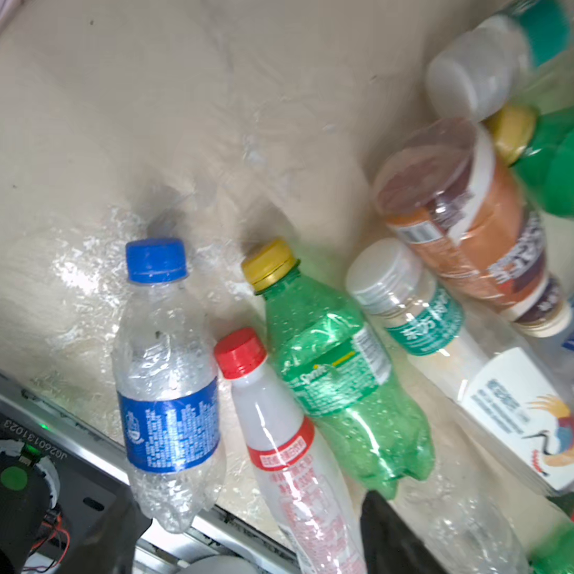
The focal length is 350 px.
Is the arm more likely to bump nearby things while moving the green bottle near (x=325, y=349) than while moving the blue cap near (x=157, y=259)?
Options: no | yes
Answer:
yes
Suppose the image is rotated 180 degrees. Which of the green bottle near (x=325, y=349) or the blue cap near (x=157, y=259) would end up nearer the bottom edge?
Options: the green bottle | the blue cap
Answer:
the blue cap
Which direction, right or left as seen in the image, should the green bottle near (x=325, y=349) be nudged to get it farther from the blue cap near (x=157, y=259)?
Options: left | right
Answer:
right
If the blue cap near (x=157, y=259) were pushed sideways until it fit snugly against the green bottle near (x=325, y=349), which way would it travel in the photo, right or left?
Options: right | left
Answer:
right
